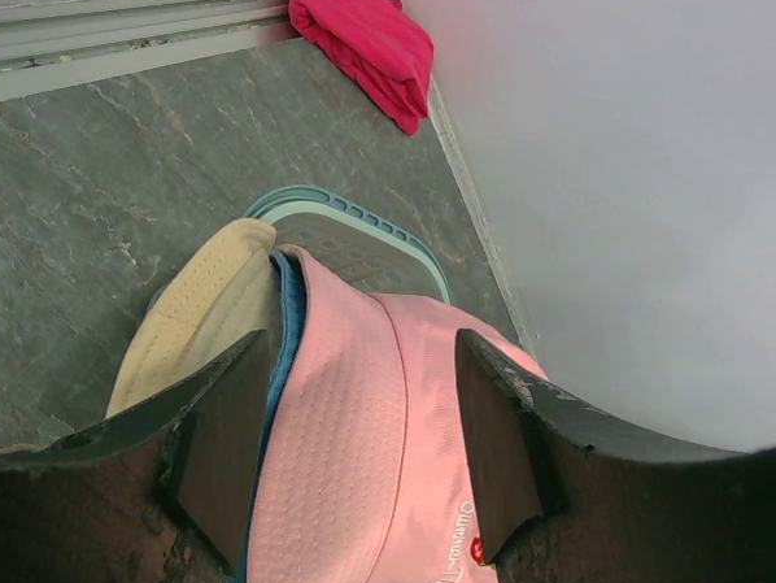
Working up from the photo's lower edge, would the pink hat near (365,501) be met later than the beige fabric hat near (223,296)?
No.
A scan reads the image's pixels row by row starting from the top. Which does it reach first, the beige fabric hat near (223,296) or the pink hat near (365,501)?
The beige fabric hat.
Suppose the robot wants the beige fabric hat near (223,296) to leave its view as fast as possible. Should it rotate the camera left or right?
Right.
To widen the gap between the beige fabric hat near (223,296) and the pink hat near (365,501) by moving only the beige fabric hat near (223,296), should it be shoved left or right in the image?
Left.
